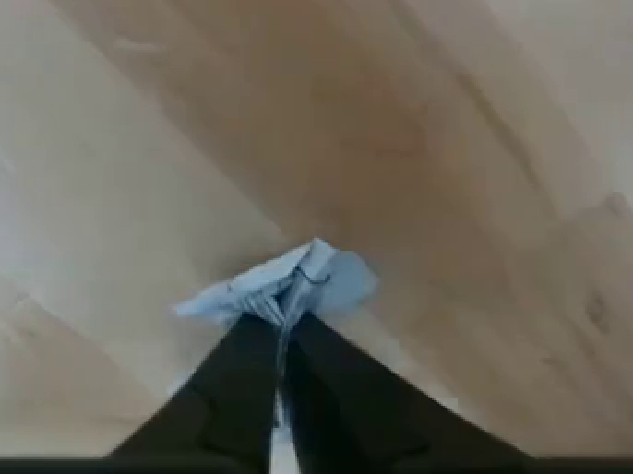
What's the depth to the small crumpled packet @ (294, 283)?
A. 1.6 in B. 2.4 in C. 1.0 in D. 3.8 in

D

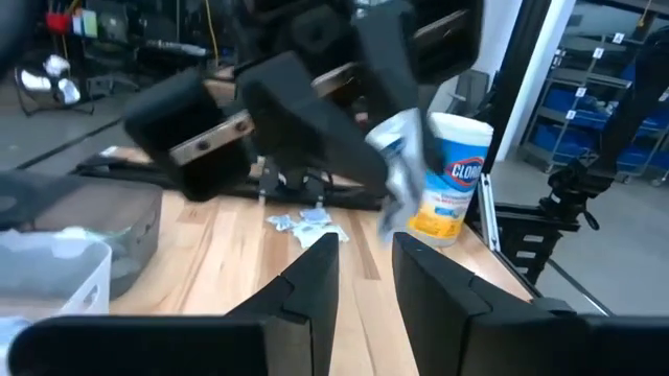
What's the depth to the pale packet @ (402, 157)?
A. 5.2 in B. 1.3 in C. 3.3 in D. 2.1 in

A

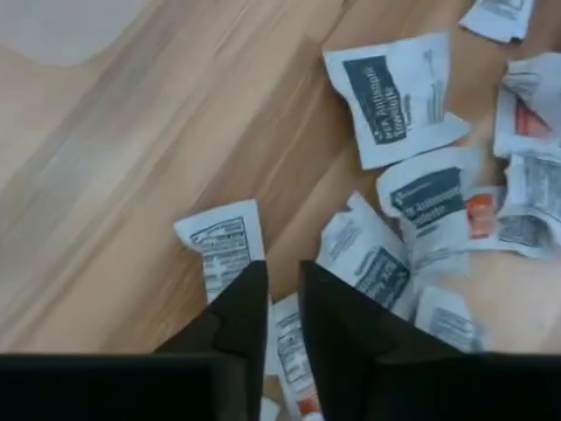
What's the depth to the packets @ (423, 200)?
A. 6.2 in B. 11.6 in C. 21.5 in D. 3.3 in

A

